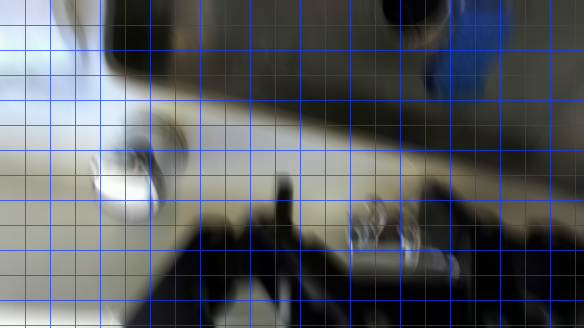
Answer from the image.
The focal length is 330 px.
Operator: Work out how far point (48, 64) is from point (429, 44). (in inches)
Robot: 15.8 inches or so.
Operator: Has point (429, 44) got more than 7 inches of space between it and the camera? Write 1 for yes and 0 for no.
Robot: 1
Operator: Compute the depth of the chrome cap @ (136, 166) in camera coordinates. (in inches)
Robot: Its depth is about 7.5 inches.
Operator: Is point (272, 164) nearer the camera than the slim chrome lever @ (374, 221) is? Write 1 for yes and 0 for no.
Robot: 0
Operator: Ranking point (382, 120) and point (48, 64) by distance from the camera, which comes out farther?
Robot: I'd go with point (382, 120).
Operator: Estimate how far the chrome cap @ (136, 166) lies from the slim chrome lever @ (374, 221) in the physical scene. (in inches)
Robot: It comes to 6.1 inches.
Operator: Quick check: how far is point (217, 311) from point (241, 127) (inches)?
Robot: I'd say 6.3 inches.
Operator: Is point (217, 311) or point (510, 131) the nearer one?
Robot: Point (217, 311) is closest.
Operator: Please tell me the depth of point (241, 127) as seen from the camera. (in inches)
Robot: Roughly 9.8 inches.
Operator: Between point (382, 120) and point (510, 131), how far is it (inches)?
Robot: About 8.7 inches apart.
